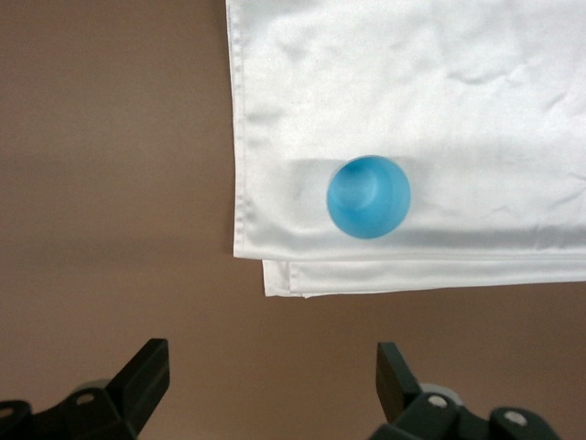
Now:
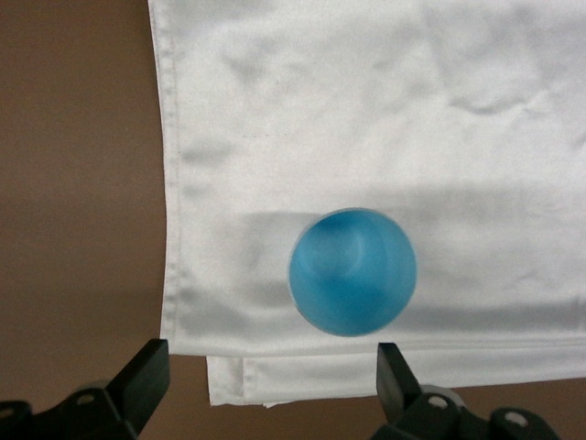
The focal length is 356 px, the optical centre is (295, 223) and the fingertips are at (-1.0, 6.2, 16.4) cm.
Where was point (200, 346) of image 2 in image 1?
[261, 252]
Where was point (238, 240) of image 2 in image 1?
[287, 179]
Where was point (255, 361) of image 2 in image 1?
[297, 264]
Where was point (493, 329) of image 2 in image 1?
[470, 246]
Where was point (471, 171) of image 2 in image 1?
[461, 129]
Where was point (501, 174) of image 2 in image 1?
[484, 131]
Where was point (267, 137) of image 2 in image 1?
[309, 102]
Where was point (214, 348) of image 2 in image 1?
[271, 254]
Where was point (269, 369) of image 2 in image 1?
[308, 270]
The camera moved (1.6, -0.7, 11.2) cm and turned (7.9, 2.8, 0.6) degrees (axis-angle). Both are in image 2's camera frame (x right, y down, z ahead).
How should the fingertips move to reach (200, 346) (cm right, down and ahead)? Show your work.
Match in image 1: (261, 252)
Lens distortion: small
Without the rotation = (261, 252) rotated by (-7.9, -2.8, -0.6) degrees = (243, 303)
Parallax in x = 243 - 200 = 43 px
Pixels from centre = 243 - 295 = -52 px
Depth = (focal length · move right - pixels from centre · move ahead) / parallax = (356 · 1.6 - (-52) · 11.2) / 43 = (569.6 - (-582.4)) / 43 = 1152 / 43 = 26.8 cm
Right of the camera = (x - centre x) · depth / focal length = (200 - 295) · 26.8 / 356 = -7.2 cm
Down from the camera = (y - centre y) · depth / focal length = (346 - 223) · 26.8 / 356 = 9.3 cm
From the fingertips = (right, down, depth) - fingertips = (-7.2, 9.3, 26.8) - (-1.0, 6.2, 16.4) = (-6.2, 3.1, 10.4) cm
Between the fingers? no
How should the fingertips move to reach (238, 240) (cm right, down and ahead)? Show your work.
Match in image 1: (287, 179)
Lens distortion: small
Without the rotation = (287, 179) rotated by (-7.9, -2.8, -0.6) degrees = (269, 228)
Parallax in x = 269 - 238 = 31 px
Pixels from centre = 269 - 295 = -26 px
Depth = (focal length · move right - pixels from centre · move ahead) / parallax = (356 · 1.6 - (-26) · 11.2) / 31 = (569.6 - (-291.2)) / 31 = 860.8 / 31 = 27.8 cm
Right of the camera = (x - centre x) · depth / focal length = (238 - 295) · 27.8 / 356 = -4.5 cm
Down from the camera = (y - centre y) · depth / focal length = (240 - 223) · 27.8 / 356 = 1.3 cm
From the fingertips = (right, down, depth) - fingertips = (-4.5, 1.3, 27.8) - (-1.0, 6.2, 16.4) = (-3.5, -4.9, 11.4) cm
Between the fingers? no
